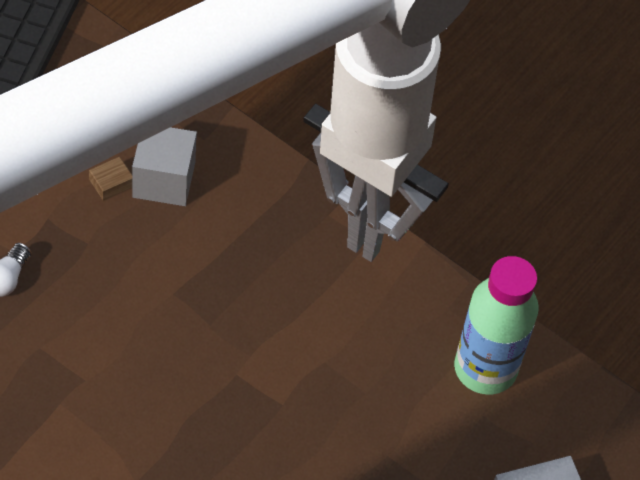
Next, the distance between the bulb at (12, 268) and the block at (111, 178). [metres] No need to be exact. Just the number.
0.1
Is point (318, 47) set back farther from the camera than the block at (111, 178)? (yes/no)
No
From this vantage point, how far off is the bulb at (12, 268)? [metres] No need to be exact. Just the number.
1.4
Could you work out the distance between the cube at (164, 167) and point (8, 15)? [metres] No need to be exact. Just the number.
0.2
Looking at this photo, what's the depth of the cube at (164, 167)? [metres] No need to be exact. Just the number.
1.4
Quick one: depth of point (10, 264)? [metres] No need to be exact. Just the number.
1.4
